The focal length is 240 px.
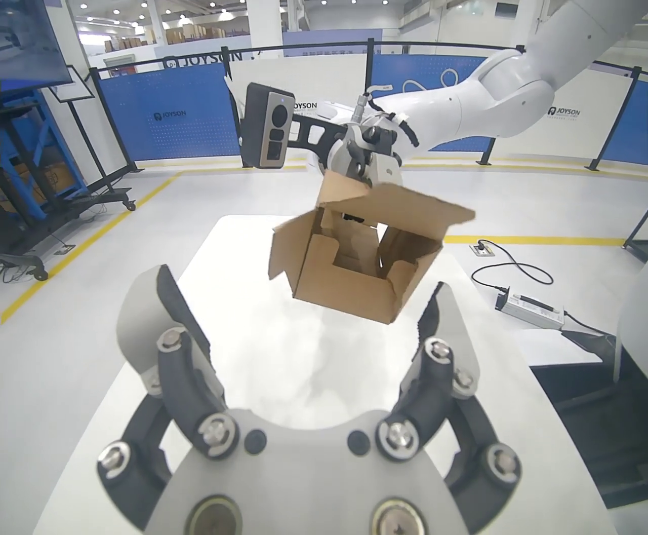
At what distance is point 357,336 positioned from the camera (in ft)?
1.257

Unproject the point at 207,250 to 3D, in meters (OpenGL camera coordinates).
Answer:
(-0.238, 0.050, -0.564)

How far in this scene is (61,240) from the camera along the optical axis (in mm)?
1816

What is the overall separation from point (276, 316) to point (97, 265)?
1779 mm

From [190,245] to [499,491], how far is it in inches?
74.53

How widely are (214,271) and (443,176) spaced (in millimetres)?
2825

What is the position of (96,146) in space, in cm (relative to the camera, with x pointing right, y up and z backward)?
(-241.0, 142.4, -257.6)

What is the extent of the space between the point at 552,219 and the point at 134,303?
106.07 inches

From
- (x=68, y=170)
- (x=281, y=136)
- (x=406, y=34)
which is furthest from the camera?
(x=406, y=34)

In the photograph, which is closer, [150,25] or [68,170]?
[68,170]

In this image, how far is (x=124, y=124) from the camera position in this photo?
2759 mm

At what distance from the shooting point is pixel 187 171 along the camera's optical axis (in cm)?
301.8

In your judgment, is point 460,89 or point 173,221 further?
point 173,221

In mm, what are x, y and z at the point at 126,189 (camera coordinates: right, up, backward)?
(-2022, 912, -2580)

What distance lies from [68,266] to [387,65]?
10.533 feet

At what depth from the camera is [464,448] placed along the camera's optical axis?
0.067 m

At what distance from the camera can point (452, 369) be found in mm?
75

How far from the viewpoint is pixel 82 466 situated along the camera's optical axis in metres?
0.241

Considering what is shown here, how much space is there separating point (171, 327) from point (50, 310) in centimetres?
182.7

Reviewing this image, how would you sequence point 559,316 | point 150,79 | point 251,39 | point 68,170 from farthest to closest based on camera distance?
point 251,39
point 150,79
point 68,170
point 559,316

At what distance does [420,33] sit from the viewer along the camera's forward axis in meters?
3.753

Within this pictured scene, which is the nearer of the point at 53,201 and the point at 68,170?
the point at 53,201

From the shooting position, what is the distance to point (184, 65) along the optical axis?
7.972 feet
